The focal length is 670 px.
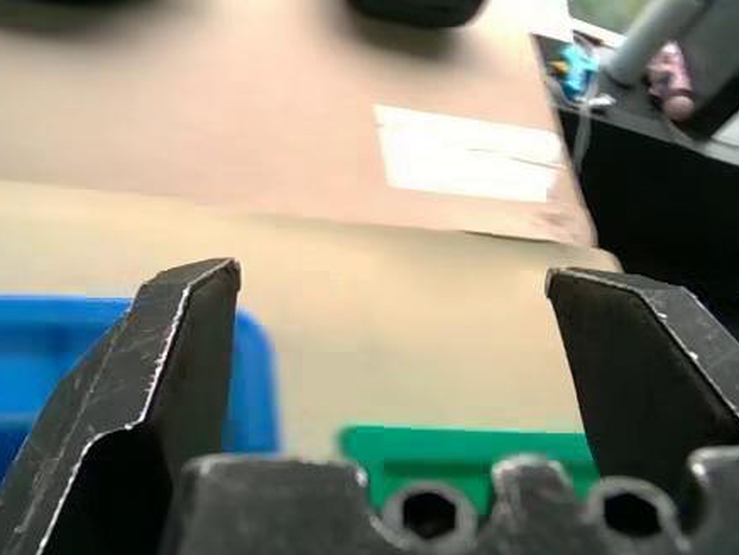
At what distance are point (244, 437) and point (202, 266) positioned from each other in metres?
0.115

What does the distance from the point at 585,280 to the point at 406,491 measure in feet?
0.158

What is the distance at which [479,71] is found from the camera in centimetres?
41.8

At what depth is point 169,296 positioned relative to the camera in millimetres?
77

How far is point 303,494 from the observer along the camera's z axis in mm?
54

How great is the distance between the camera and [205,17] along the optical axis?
345mm

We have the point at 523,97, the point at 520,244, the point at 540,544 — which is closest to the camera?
the point at 540,544

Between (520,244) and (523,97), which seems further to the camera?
(523,97)

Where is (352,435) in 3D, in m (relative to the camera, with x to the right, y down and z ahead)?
(-0.005, 0.046, 0.193)

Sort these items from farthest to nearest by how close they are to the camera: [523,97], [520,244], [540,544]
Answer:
[523,97] > [520,244] > [540,544]

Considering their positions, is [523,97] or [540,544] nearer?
[540,544]

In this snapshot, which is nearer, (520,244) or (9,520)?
(9,520)

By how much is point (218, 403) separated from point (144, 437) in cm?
2.3

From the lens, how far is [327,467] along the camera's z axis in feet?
0.185

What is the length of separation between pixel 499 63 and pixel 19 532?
428 millimetres

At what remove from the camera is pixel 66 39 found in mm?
301

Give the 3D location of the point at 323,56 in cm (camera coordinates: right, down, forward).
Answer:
(-2.5, -12.1, 36.5)

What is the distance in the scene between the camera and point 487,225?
341 millimetres

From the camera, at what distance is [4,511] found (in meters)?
0.056

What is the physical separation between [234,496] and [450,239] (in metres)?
0.277

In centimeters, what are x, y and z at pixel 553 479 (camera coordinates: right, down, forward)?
(1.5, 1.7, 5.6)

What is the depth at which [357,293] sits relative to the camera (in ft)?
0.927

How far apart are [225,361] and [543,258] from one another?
0.916 ft
